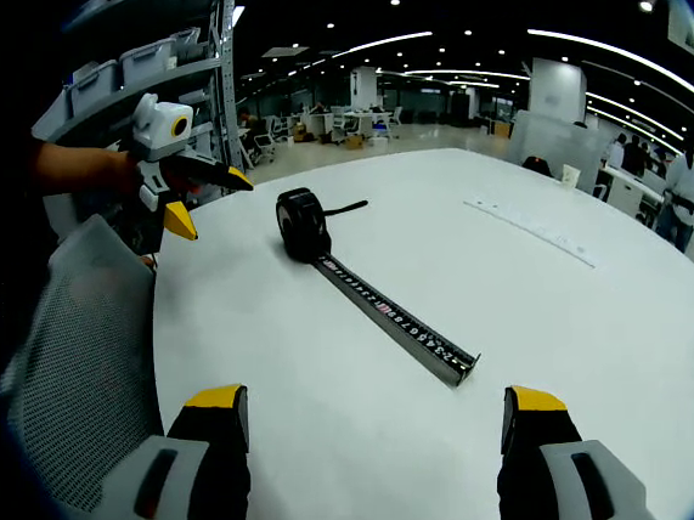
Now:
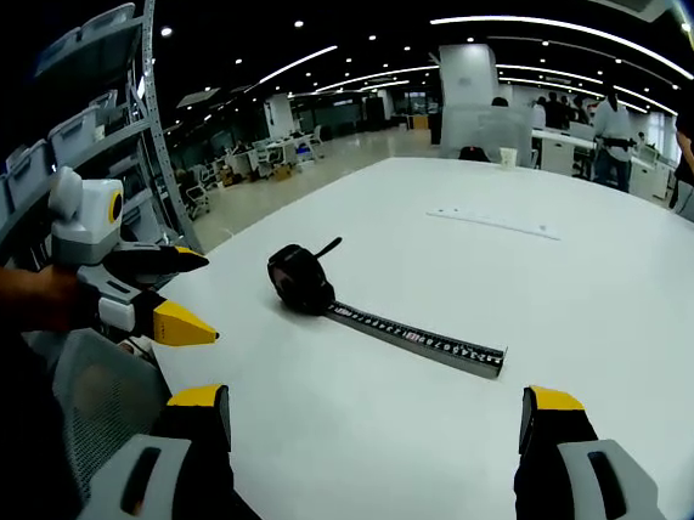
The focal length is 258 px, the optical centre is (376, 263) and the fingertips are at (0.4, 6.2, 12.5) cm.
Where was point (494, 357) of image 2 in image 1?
[462, 361]
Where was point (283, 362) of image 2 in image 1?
[254, 294]
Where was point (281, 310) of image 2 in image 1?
[277, 249]
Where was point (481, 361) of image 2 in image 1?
[445, 360]
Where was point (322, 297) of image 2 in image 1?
[317, 246]
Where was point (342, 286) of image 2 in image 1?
[344, 243]
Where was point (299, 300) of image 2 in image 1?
[294, 243]
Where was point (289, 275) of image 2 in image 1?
[290, 215]
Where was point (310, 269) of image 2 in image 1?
[309, 212]
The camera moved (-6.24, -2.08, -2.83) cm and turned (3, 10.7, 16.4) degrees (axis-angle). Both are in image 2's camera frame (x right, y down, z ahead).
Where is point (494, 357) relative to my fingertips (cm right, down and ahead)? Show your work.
In image 1: (462, 361)
Lens distortion: too large to triangulate
Depth by eye ≈ 22.4 cm
Right of the camera ≈ 11.7 cm
Down from the camera ≈ 9.4 cm
From the fingertips = (right, down, depth) - fingertips = (11.7, 9.4, 22.4) - (0.4, 6.2, 12.5) = (11.3, 3.2, 9.9) cm
Would closing now pinch that exact spot? no
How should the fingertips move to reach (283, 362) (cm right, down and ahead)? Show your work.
In image 1: (254, 294)
Lens distortion: large, but it mostly cancels out here
Without the rotation = (254, 294) rotated by (-3, -10.7, -16.4) degrees = (206, 357)
Shift in x = 206 - 283 = -77 px
Pixels from centre = 206 - 376 = -170 px
Depth = (focal length · move right - pixels from centre · move ahead) / shift = (258 · (-6.24) - (-170) · (-2.83)) / (-77) = (-1609.92 - 481.1) / (-77) = -2091.02 / (-77) = 27.2 cm
Right of the camera ≈ -10.8 cm
Down from the camera ≈ 11.6 cm
From the fingertips = (right, down, depth) - fingertips = (-10.8, 11.6, 27.2) - (0.4, 6.2, 12.5) = (-11.2, 5.4, 14.7) cm
Would closing now pinch that exact spot? no
